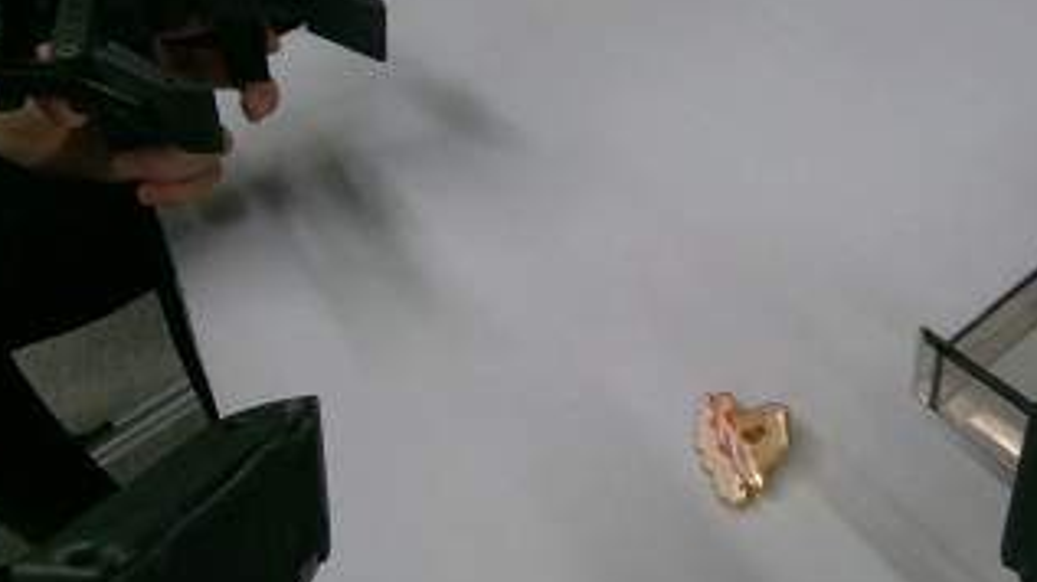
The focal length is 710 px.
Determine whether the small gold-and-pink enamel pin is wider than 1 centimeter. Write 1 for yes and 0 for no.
1

